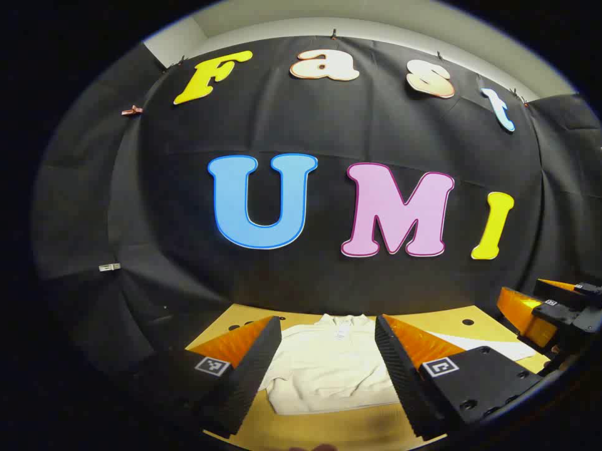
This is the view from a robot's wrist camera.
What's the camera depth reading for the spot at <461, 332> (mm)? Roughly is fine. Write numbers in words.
Four hundred forty-six millimetres.
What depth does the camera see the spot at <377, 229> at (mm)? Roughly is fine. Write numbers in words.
Five hundred sixty-eight millimetres.
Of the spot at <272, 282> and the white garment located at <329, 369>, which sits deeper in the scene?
The spot at <272, 282>.
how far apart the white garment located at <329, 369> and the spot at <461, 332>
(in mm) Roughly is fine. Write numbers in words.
Five hundred millimetres.
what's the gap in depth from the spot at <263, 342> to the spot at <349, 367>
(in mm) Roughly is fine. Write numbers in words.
Three hundred three millimetres.
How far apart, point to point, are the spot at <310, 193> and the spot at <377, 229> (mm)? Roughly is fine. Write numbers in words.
Two hundred thirty-six millimetres.
